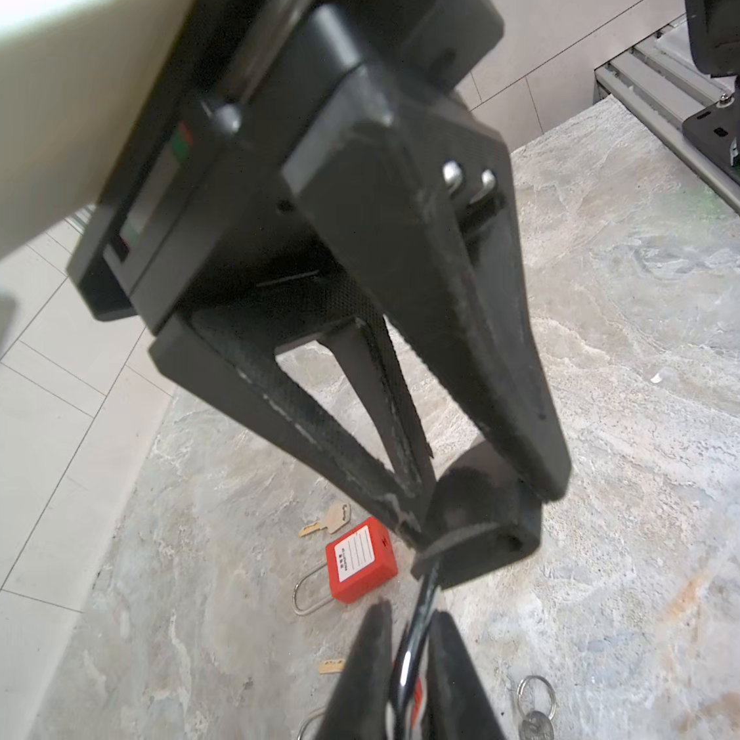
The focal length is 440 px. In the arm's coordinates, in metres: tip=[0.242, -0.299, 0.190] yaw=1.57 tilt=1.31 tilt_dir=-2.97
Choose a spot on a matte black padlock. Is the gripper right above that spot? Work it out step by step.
Matte black padlock: pixel (480, 527)
Spot straight below the gripper: (397, 625)
Gap right in the image ≈ 0.025 m
Gap up in the image ≈ 0.010 m
Image right, in the arm's axes = (cos(yaw), sin(yaw)) = (cos(1.57), sin(1.57)) = (0.001, 1.000)
Image up, in the arm's axes = (-sin(yaw), cos(yaw)) = (-1.000, 0.001)
Move = gap right × image right + gap up × image up = 0.025 × (0.001, 1.000) + 0.010 × (-1.000, 0.001) = (-0.010, 0.025) m
Goal = tip + move = (0.242, -0.299) + (-0.010, 0.025) = (0.232, -0.274) m
Length of the move = √((-0.010)² + 0.025²) = 0.027 m
Lined up (within 0.02 m)? 0.027 ≥ 0.02, so no
